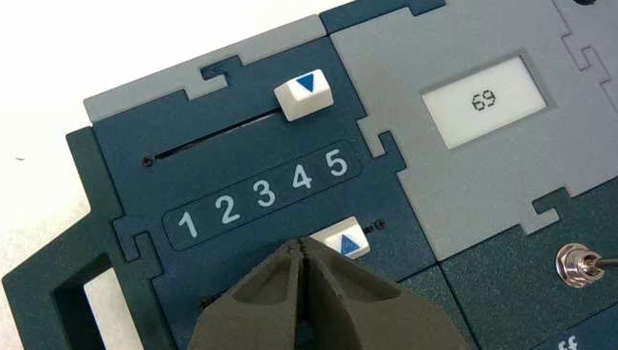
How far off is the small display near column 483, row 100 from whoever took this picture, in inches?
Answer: around 7 inches
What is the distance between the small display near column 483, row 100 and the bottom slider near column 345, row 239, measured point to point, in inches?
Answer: around 3 inches
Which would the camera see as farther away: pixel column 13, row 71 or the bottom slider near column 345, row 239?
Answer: pixel column 13, row 71
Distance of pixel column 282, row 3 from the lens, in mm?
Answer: around 265 millimetres
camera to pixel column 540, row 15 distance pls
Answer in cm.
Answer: around 19 centimetres
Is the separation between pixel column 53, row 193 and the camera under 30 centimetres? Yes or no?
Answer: yes
